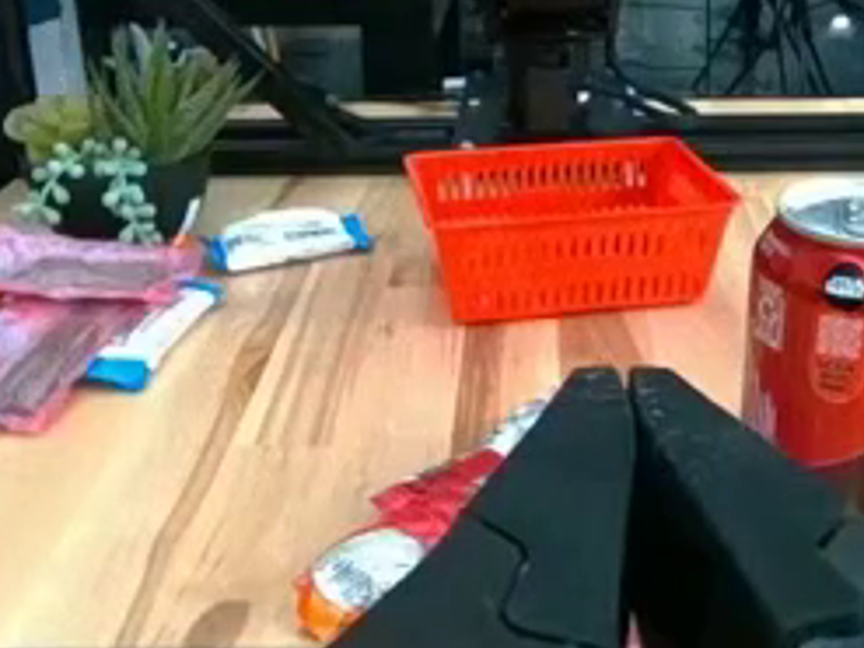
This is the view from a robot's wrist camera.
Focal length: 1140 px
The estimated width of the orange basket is 5.6 in.
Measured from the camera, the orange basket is 20.9 in away.
